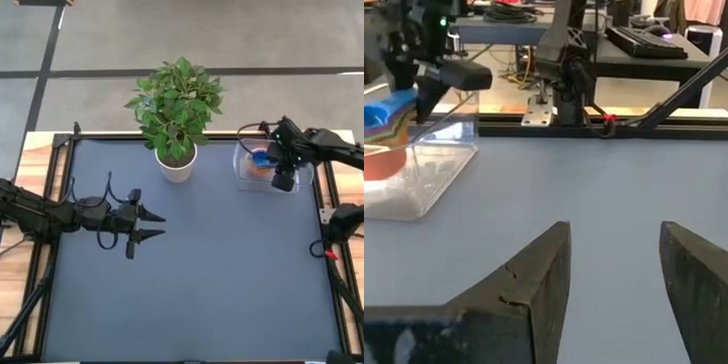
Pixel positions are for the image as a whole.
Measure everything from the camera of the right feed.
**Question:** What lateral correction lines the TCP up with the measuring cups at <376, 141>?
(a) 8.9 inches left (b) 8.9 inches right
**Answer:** (a) 8.9 inches left

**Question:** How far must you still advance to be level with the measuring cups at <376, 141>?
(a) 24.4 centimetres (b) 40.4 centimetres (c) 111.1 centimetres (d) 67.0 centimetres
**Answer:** (a) 24.4 centimetres

